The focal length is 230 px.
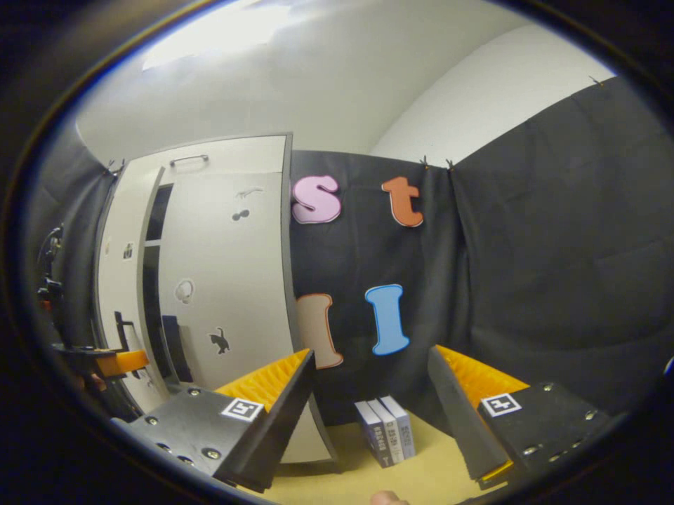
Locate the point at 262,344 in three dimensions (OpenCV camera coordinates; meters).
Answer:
(-0.149, 0.197, 0.388)

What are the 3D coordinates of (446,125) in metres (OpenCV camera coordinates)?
(0.738, -1.046, 1.239)

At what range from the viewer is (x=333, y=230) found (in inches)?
36.73

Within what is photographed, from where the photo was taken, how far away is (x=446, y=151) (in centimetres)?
124.8

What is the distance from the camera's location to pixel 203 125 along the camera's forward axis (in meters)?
1.60

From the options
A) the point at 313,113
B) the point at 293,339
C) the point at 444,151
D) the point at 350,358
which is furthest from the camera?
the point at 313,113

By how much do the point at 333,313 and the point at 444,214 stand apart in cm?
80.8

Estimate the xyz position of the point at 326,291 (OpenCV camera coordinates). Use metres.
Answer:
(-0.044, 0.169, 0.851)

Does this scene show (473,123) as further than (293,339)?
Yes

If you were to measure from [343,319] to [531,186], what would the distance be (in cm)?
102.1

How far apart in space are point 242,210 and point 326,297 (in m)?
0.51

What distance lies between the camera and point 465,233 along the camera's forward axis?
1.04m

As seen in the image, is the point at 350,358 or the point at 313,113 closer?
the point at 350,358

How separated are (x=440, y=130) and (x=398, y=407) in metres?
1.82

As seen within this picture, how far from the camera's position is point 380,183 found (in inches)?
41.84

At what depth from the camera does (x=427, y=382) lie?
2.716 feet

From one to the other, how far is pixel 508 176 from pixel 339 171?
822 millimetres

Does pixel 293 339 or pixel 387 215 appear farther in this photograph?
pixel 387 215

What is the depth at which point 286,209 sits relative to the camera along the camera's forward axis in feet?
1.59

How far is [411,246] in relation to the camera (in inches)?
39.26

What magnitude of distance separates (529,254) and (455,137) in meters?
1.02

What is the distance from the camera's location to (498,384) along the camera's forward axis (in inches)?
2.79

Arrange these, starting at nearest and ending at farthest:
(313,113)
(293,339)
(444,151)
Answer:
(293,339)
(444,151)
(313,113)
